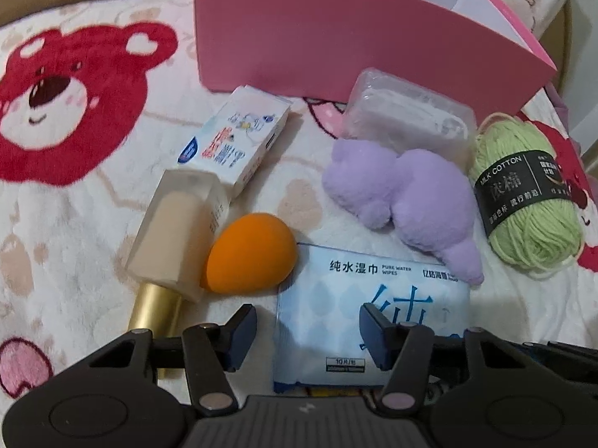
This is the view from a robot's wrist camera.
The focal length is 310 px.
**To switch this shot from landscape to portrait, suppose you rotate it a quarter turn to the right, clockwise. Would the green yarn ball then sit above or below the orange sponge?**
Below.

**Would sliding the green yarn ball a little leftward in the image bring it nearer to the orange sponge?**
Yes.

